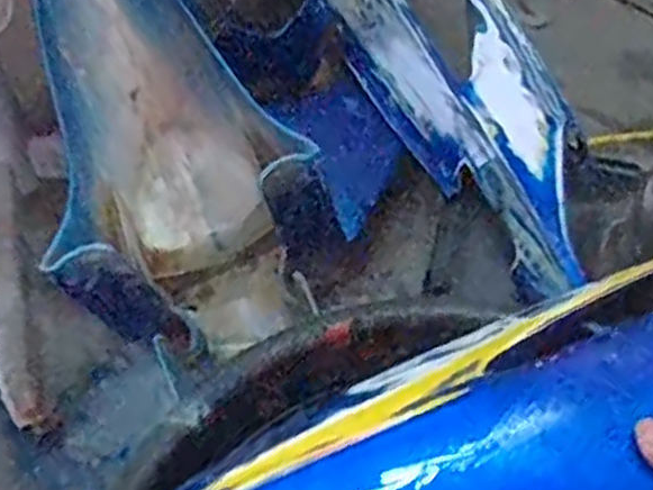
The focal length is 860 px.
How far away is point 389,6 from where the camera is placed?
0.88 m

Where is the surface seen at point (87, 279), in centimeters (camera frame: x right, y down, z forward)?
(-17.2, 2.4, 62.4)

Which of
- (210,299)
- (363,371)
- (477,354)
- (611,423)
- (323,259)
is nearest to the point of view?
(611,423)

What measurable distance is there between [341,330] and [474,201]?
319mm

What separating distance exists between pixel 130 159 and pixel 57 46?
112mm

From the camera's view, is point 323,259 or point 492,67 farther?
point 492,67

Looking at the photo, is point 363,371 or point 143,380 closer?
point 363,371

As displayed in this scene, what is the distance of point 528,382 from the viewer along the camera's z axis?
350mm

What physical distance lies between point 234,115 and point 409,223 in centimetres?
19.3

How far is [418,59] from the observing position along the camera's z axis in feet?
2.69

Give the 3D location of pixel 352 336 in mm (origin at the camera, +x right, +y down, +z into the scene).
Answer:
(14, 50, 473)

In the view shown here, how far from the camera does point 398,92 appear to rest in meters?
0.84

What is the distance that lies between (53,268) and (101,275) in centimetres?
3.4

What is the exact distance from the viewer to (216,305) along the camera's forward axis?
74.2 cm

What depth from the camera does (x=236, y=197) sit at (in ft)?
2.48

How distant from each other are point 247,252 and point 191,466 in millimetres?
336

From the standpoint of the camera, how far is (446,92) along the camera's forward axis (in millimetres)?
775

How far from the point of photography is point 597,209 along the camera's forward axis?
804 millimetres

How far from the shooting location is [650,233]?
0.82 meters

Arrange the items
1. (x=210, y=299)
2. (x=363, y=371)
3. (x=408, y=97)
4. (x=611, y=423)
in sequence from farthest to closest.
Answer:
(x=408, y=97) > (x=210, y=299) > (x=363, y=371) > (x=611, y=423)

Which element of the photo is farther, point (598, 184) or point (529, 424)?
point (598, 184)

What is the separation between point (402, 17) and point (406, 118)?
0.12 m

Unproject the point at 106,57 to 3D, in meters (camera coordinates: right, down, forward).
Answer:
(-0.193, -0.164, 0.752)
